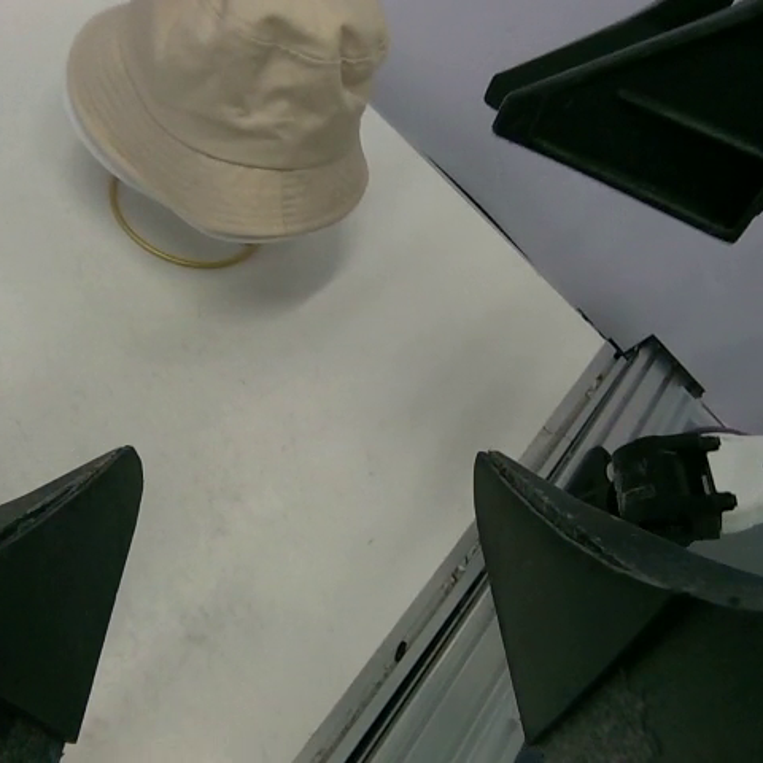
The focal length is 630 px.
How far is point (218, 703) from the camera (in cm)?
40.1
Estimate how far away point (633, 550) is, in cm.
8.6
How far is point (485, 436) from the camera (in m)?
0.598
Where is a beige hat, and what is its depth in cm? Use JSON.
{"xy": [226, 104], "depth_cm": 39.2}
